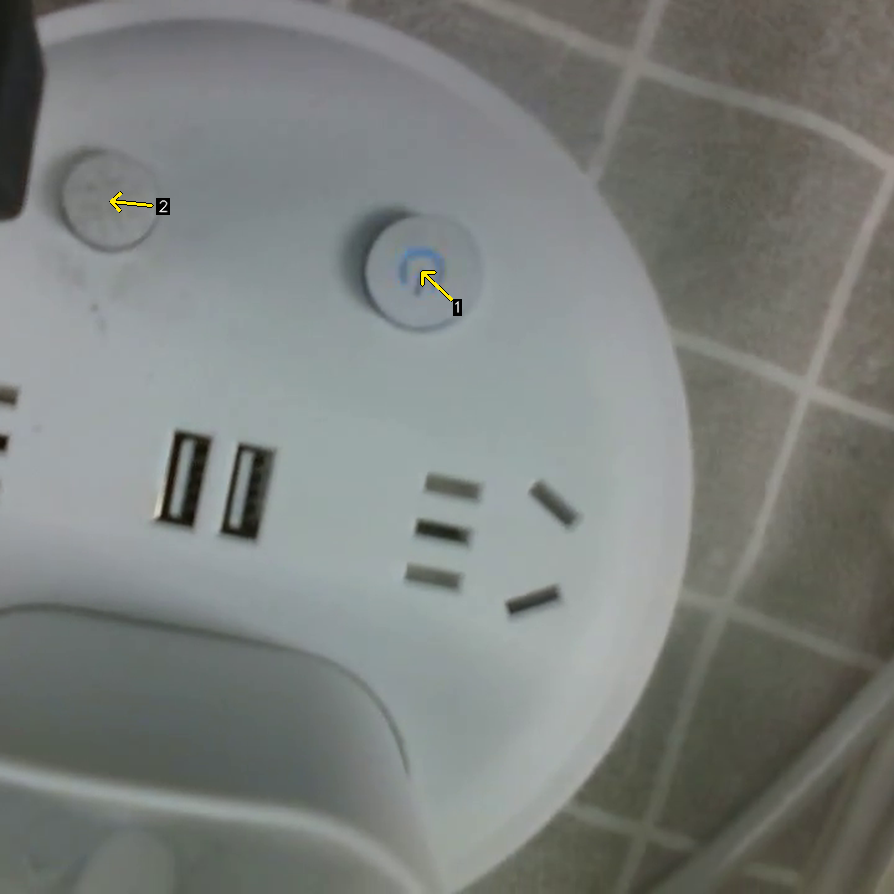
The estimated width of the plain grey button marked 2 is 1.3 cm.
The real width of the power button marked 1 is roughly 1.6 cm.
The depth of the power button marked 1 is 14.8 cm.
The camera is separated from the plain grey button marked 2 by 14.6 cm.
